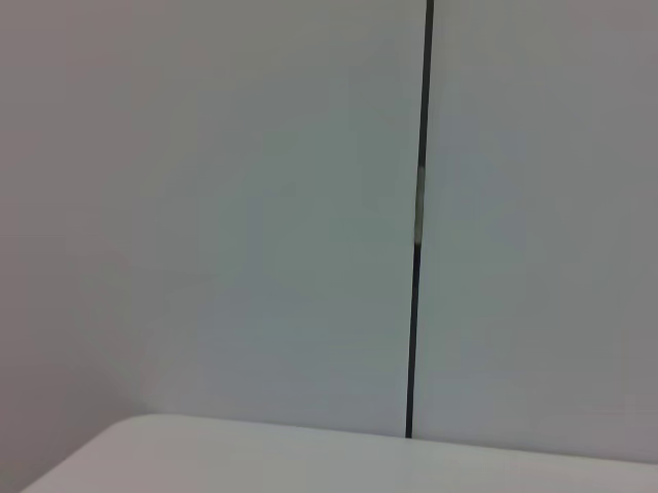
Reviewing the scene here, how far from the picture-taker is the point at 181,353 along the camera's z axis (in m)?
0.406

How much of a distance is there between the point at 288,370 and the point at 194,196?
0.124 meters

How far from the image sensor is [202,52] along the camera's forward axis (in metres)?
0.361

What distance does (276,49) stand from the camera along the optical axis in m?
0.355

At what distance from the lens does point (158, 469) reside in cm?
34.9

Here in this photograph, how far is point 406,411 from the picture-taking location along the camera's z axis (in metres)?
0.394

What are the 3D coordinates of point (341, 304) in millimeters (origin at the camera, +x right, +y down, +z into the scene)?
(12, 34, 383)

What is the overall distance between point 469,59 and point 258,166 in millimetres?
133

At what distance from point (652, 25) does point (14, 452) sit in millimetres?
478

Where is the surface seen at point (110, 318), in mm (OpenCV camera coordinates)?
(-137, 45, 407)

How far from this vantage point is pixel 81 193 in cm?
39.1

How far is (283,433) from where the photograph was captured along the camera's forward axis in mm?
398

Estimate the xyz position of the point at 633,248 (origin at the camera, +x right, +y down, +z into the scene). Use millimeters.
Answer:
(176, -1, 358)

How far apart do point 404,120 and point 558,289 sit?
5.21 inches

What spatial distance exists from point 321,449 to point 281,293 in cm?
9.7

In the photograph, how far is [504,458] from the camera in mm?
375

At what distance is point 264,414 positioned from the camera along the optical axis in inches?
16.12

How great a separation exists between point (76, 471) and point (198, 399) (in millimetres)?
89
